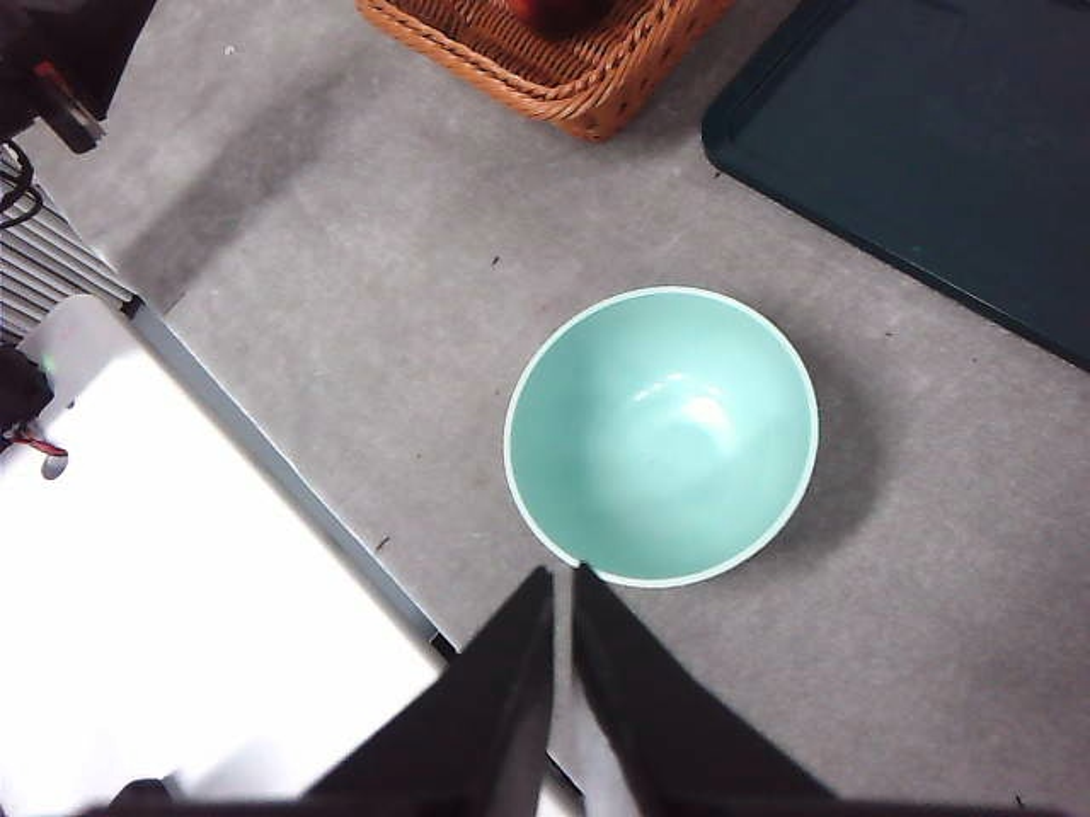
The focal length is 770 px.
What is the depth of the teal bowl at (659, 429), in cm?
31.6
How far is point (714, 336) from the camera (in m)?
0.334
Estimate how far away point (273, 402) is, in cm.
42.4
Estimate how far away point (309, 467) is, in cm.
40.1
